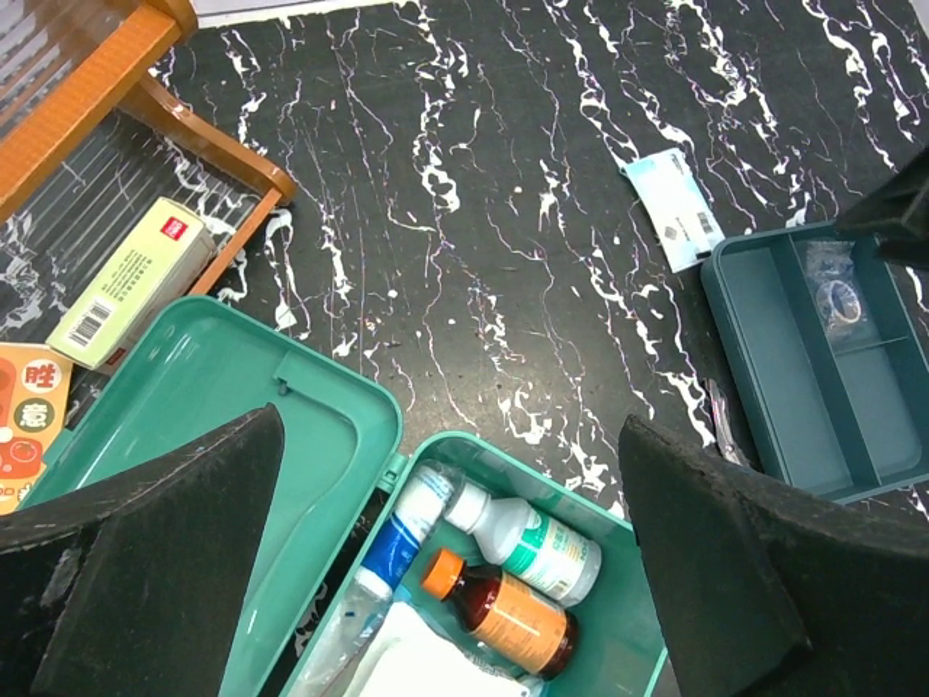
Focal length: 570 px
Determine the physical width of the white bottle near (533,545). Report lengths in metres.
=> 0.041 metres
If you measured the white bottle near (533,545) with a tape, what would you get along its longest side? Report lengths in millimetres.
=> 101 millimetres
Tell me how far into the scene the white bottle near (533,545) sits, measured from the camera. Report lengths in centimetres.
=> 35.2 centimetres
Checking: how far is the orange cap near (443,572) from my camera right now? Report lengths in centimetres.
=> 34.9 centimetres
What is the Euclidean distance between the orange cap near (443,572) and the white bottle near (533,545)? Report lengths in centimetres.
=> 5.8 centimetres
